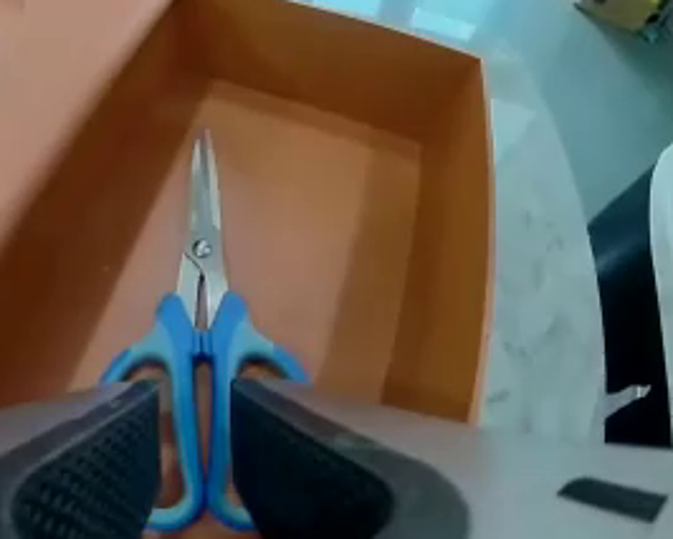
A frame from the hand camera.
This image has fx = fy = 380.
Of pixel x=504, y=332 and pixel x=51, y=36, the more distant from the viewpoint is pixel x=504, y=332.
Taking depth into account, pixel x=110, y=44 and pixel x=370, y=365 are 14.6 cm apart.
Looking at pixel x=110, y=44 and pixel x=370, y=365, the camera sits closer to pixel x=110, y=44.
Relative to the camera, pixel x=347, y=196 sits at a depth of 16.7 cm.
